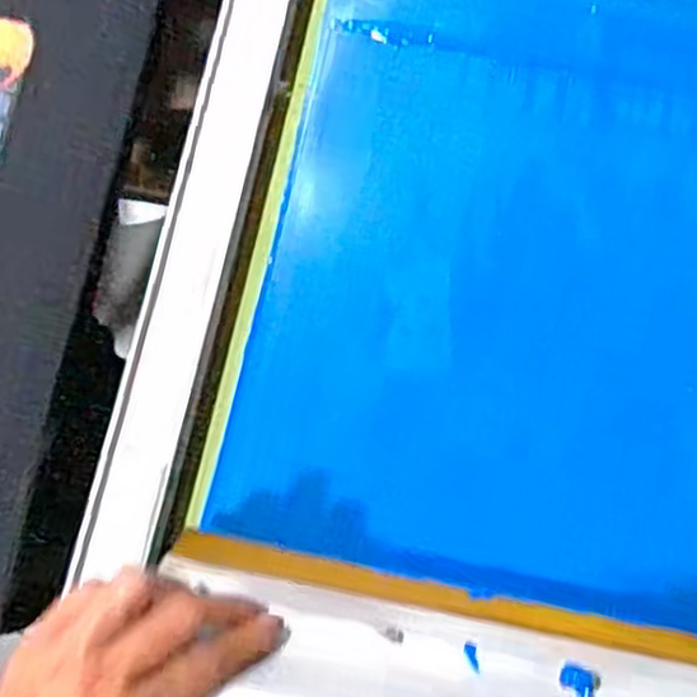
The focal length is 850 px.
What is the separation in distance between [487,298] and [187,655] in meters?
0.274

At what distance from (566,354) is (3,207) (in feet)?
1.200

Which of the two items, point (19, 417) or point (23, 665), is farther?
point (19, 417)

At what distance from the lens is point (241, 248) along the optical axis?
52.5cm

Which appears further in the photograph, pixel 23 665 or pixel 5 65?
pixel 5 65

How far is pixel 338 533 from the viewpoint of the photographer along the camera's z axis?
20.33 inches

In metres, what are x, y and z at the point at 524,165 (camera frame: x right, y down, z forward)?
(0.114, -0.118, 0.541)

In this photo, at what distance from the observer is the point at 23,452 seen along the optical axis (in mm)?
557

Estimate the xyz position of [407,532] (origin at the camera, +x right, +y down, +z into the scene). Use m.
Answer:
(0.037, 0.111, 0.516)

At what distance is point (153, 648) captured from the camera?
367mm

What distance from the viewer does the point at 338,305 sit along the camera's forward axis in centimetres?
53.4

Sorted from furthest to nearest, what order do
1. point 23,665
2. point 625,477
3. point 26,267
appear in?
point 26,267 > point 625,477 > point 23,665

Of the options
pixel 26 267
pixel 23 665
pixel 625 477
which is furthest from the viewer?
pixel 26 267

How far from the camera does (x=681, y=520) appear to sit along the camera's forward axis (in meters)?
0.495

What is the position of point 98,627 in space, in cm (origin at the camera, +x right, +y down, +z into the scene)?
(-10.2, 11.6, 36.9)

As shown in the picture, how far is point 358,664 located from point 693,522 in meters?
0.225

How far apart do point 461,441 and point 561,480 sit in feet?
0.217

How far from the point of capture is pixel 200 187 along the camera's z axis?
1.718 ft

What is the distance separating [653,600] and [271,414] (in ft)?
0.832

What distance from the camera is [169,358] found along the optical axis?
0.508 metres

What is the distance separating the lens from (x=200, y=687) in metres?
0.370

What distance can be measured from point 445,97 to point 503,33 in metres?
0.061

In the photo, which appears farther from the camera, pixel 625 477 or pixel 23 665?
pixel 625 477
